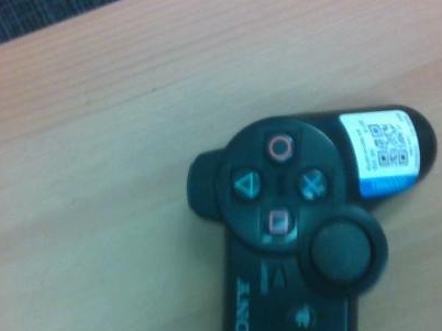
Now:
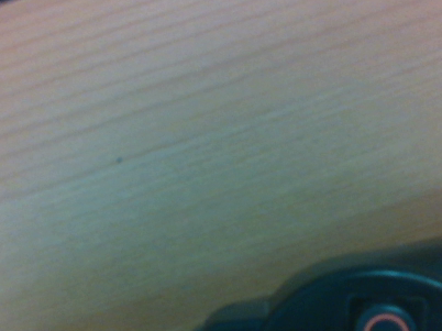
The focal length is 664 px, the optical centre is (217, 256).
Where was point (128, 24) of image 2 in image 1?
[158, 18]
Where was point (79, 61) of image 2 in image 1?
[133, 38]
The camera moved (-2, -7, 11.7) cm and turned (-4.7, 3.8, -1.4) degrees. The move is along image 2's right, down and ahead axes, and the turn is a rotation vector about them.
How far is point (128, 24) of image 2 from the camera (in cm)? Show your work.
In image 1: (158, 18)
Lens distortion: small
With the camera's turn undone = (158, 18) rotated by (4.7, -3.8, 1.4) degrees = (117, -50)
Disparity in y = -50 − 24 = -74 px
Pixels from centre = -50 − 256 = -306 px
Depth = (focal length × move down − pixels from centre × move ahead) / disparity = (664 × (-7) − (-306) × 11.7) / (-74) = (-4648 − (-3580.2)) / (-74) = -1067.8 / (-74) = 14.4 cm
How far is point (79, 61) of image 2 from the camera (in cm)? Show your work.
In image 1: (133, 38)
Lens distortion: small
With the camera's turn undone = (133, 38) rotated by (4.7, -3.8, 1.4) degrees = (91, -30)
Disparity in y = -30 − 61 = -91 px
Pixels from centre = -30 − 256 = -286 px
Depth = (focal length × move down − pixels from centre × move ahead) / disparity = (664 × (-7) − (-286) × 11.7) / (-91) = (-4648 − (-3346.2)) / (-91) = -1301.8 / (-91) = 14.3 cm
